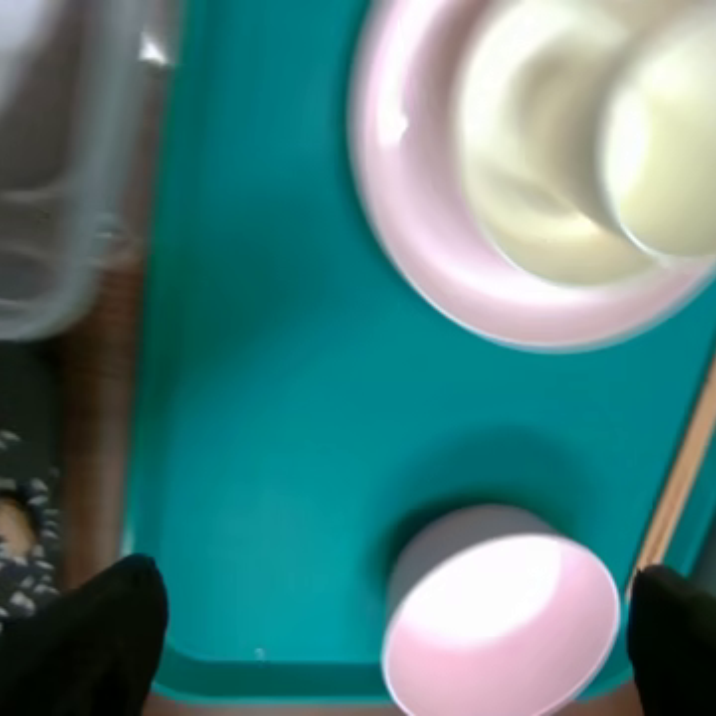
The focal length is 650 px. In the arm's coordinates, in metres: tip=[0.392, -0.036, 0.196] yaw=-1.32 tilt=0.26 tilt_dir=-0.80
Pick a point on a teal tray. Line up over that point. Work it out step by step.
Teal tray: pixel (339, 418)
Where the gripper would land: (293, 293)
Gap right in the image: about 0.018 m
Gap up in the image: about -0.061 m
Image right, in the arm's axes = (cos(yaw), sin(yaw)) = (cos(-1.32), sin(-1.32)) = (0.248, -0.969)
Image up, in the arm's axes = (-sin(yaw), cos(yaw)) = (0.969, 0.248)
Move = gap right * image right + gap up * image up = 0.018 * (0.248, -0.969) + (-0.061) * (0.969, 0.248) = (-0.055, -0.033) m
New position = tip + move = (0.392, -0.036) + (-0.055, -0.033) = (0.337, -0.069) m
Distance to move = sqrt((-0.055)^2 + (-0.033)^2) = 0.064 m
Lined up already (within 0.02 m)? 0.064 >= 0.02, so no
